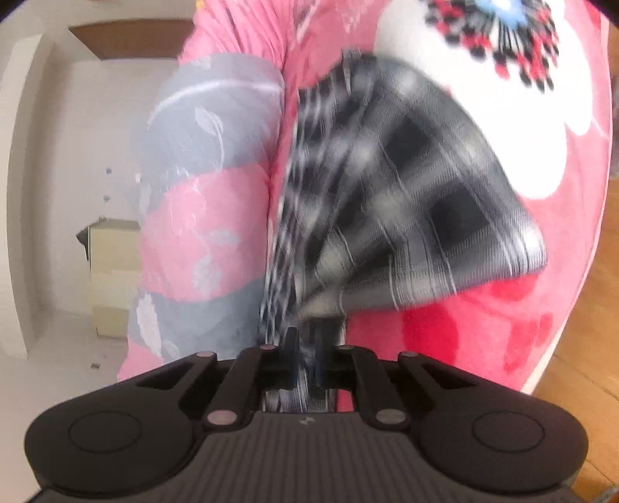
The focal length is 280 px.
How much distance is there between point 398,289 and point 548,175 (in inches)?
4.39

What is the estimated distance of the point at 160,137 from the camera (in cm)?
43.5

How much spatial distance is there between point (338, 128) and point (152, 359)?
59.1 cm

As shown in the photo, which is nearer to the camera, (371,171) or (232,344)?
(371,171)

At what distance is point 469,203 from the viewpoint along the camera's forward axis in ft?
0.420

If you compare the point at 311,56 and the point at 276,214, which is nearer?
the point at 311,56

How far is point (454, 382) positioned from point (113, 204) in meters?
2.960

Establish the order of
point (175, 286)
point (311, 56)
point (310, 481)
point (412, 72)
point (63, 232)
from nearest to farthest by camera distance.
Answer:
point (310, 481) < point (412, 72) < point (311, 56) < point (175, 286) < point (63, 232)

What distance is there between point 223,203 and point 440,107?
0.372m

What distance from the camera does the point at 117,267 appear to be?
2068mm

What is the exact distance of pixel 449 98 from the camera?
0.132 metres

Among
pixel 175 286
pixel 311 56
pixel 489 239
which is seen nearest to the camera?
pixel 489 239

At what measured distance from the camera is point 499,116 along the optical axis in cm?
12.1

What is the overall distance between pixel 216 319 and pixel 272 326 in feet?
0.353

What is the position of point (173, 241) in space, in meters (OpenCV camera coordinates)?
(-0.226, -0.041, 0.463)

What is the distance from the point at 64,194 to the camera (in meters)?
2.058

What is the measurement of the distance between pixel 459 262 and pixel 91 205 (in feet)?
9.956

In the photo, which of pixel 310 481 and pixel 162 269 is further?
pixel 162 269

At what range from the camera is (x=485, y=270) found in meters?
0.120

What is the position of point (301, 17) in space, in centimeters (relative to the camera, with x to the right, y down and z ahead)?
(-0.9, -52.2, 45.1)

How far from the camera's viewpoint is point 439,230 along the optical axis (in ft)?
0.452

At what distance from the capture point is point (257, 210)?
0.492 metres

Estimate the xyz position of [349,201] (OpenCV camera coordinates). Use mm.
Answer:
(30, -44, 199)
